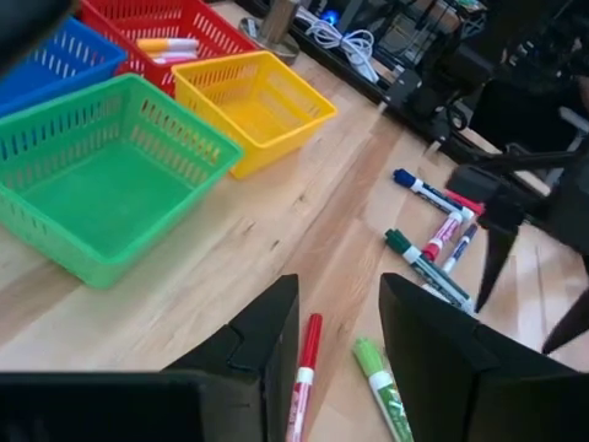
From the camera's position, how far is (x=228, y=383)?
0.138 feet

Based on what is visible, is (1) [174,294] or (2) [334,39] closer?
(1) [174,294]

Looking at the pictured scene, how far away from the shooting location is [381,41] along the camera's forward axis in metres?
2.78

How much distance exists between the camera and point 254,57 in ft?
1.46

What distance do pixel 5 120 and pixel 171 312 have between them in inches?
6.00

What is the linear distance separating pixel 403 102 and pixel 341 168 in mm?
239

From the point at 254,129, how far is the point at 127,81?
16.1cm

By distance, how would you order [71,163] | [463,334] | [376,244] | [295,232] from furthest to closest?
[376,244] > [295,232] > [71,163] > [463,334]

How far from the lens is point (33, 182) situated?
0.28 metres

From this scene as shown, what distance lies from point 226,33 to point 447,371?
1.597ft

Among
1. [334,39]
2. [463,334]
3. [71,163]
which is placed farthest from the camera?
[334,39]

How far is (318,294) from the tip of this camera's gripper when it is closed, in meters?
0.23

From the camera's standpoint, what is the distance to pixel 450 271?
1.456 ft

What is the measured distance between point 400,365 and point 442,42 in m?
0.62

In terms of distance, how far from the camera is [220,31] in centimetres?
47.5

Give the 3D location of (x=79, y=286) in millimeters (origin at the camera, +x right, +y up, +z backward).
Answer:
(-136, -42, -254)

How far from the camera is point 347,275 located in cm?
36.7

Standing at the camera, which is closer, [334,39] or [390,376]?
[390,376]

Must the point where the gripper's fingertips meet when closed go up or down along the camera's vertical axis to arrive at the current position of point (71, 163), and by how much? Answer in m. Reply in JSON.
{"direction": "up", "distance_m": 0.064}

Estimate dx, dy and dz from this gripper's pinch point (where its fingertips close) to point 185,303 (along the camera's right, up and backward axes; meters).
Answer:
(-0.089, -0.037, -0.169)

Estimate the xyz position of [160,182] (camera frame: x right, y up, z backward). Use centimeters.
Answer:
(-11.3, 3.2, -33.8)

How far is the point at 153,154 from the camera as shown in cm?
34.7

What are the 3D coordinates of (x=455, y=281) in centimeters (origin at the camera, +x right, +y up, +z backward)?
(17.9, -6.7, -43.5)

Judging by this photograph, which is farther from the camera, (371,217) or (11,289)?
(371,217)

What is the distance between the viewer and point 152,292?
0.27 metres

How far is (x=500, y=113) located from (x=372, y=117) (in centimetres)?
192.5

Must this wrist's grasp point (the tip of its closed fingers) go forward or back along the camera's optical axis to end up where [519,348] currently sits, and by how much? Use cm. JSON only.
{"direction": "back", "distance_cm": 4.4}
